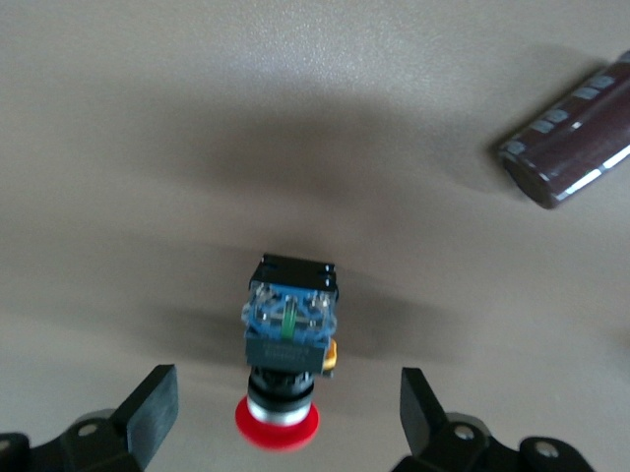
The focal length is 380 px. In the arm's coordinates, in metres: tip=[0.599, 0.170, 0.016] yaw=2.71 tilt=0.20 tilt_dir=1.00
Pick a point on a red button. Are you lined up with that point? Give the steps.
Red button: pixel (286, 344)
Spot straight below the gripper: (292, 376)
Error right in the picture: about -0.001 m
Error up in the picture: about 0.021 m
Picture right, in the arm's axes = (cos(yaw), sin(yaw)) = (cos(2.71), sin(2.71)) = (-0.908, 0.418)
Picture up, in the arm's axes = (-sin(yaw), cos(yaw)) = (-0.418, -0.908)
Move = error right * picture right + error up * picture up = -0.001 * (-0.908, 0.418) + 0.021 * (-0.418, -0.908) = (-0.008, -0.019) m
New position = tip + move = (0.599, 0.170) + (-0.008, -0.019) = (0.591, 0.151) m
Distance to move = sqrt((-0.008)^2 + (-0.019)^2) = 0.021 m
Lined up (within 0.02 m)? 0.021 >= 0.02, so no
